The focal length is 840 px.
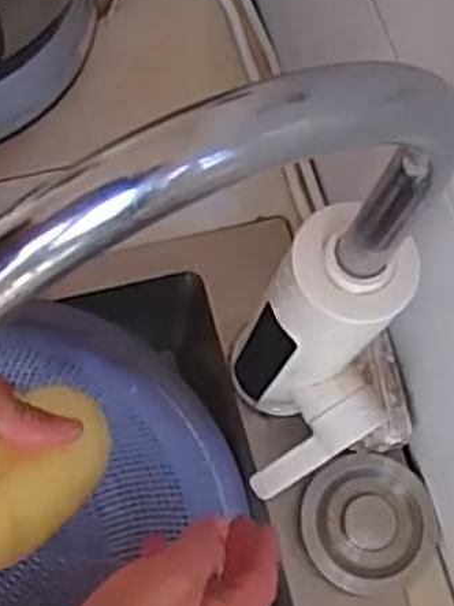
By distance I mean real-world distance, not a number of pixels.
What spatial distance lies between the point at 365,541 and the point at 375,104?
37.6 cm

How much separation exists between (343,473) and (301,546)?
5.3cm

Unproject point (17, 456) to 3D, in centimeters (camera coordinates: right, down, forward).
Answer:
(-10.8, 7.9, 42.9)

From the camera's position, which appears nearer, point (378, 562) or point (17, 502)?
point (17, 502)

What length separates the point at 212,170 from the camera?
0.645 ft

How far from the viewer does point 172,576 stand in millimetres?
386

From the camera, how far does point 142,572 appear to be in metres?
0.389

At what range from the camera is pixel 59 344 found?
23.03 inches

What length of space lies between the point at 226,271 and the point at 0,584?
299 mm

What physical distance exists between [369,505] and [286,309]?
184 millimetres

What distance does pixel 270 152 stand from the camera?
202 millimetres

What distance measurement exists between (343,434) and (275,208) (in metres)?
0.182

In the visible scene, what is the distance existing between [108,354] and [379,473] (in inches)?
7.79

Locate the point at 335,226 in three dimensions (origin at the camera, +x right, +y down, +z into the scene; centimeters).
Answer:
(4.9, -3.5, 38.1)

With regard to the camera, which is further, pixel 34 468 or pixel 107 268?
pixel 107 268

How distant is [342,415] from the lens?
0.478 metres

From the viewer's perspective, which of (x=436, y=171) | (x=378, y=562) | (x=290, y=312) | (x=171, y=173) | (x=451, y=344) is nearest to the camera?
(x=171, y=173)

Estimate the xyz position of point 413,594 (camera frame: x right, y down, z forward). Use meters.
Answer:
(0.112, 0.176, 0.521)

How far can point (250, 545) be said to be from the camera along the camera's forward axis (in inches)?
18.65

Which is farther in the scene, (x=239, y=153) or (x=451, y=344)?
(x=451, y=344)

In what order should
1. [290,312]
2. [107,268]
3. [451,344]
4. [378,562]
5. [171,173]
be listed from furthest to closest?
[451,344] > [107,268] > [378,562] > [290,312] > [171,173]

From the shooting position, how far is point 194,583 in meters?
0.389

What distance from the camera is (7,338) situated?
58.6cm
